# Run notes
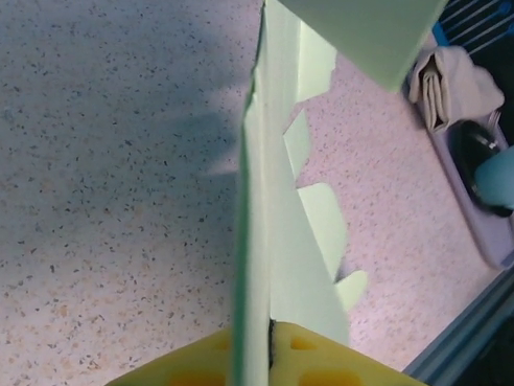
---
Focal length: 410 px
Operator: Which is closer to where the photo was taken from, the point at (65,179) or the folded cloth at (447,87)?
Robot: The point at (65,179)
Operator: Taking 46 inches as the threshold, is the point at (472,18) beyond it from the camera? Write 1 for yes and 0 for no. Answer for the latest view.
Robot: 0
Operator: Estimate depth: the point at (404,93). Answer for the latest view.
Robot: 21.4 inches
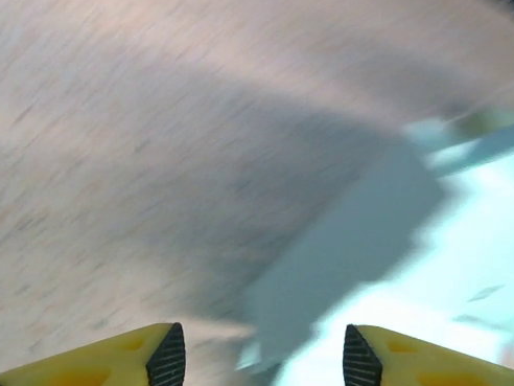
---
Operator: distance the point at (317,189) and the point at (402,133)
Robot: 5.4 inches
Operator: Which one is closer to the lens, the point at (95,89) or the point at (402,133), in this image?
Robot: The point at (95,89)
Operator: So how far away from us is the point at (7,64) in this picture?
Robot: 9.0 inches
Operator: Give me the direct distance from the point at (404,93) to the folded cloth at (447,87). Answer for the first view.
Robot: 2.4 inches
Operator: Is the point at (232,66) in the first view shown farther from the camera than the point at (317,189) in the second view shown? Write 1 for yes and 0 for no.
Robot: 1
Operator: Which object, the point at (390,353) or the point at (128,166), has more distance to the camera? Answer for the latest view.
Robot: The point at (128,166)
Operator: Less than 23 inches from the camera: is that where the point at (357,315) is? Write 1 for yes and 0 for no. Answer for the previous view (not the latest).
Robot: 1
